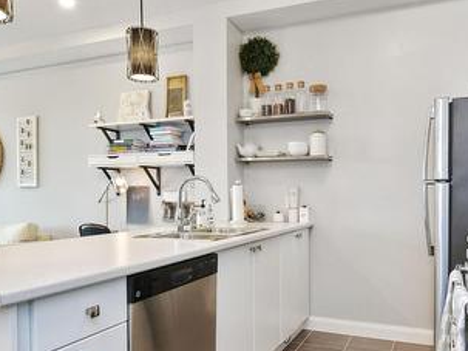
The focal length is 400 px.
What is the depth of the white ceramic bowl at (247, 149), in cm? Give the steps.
Opposite edges: (236, 149), (258, 149)
True span ≈ 18.4 cm
Apparent span = 258 - 236 = 22 px
Distance = focal length · true span / apparent span = 400 · 18.4 / 22 = 334.5 cm
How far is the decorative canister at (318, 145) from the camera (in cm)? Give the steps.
Opposite edges: (318, 130), (318, 156)
True span ≈ 20.8 cm
Apparent span = 156 - 130 = 26 px
Distance = focal length · true span / apparent span = 400 · 20.8 / 26 = 320.0 cm
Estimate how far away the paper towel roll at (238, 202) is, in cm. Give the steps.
Opposite edges: (236, 180), (238, 223)
True span ≈ 33.5 cm
Apparent span = √((238 - 236)² + (223 - 180)²) = 43 px
Distance = focal length · true span / apparent span = 400 · 33.5 / 43 = 311.6 cm
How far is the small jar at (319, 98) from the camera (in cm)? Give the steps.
Opposite edges: (318, 82), (318, 111)
True span ≈ 23.0 cm
Apparent span = 111 - 82 = 29 px
Distance = focal length · true span / apparent span = 400 · 23.0 / 29 = 317.2 cm
